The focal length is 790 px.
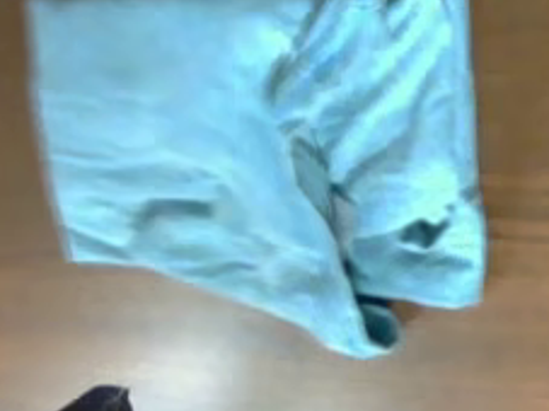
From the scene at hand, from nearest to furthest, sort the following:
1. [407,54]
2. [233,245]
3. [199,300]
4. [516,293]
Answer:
[407,54] < [516,293] < [233,245] < [199,300]

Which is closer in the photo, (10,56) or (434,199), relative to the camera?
(434,199)

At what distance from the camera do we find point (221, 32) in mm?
304

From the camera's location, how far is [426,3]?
0.890ft

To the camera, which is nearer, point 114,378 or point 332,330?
point 332,330

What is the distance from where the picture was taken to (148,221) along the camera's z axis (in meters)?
0.379

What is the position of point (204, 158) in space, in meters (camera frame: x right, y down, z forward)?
(-0.027, -0.019, 0.331)

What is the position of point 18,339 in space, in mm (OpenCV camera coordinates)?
(-167, 89, 546)

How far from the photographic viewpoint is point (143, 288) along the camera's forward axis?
1.506ft

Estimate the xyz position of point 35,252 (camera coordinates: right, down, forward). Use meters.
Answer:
(-0.145, 0.029, 0.507)

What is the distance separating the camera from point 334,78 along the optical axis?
11.30 inches

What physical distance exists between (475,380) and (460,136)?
12.2cm

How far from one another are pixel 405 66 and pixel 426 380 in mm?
158

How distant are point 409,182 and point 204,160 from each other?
0.087 metres

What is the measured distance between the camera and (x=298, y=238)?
1.060 feet

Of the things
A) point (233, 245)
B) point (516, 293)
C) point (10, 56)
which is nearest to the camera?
point (516, 293)

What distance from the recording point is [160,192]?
1.183ft

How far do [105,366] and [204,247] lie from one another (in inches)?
6.85

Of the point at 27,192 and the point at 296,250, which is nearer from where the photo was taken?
the point at 296,250

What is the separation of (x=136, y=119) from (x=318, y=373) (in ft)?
0.513

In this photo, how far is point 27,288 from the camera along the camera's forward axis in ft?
1.713

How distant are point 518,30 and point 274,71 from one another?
9.4 cm

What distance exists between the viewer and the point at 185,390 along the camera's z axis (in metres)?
0.465
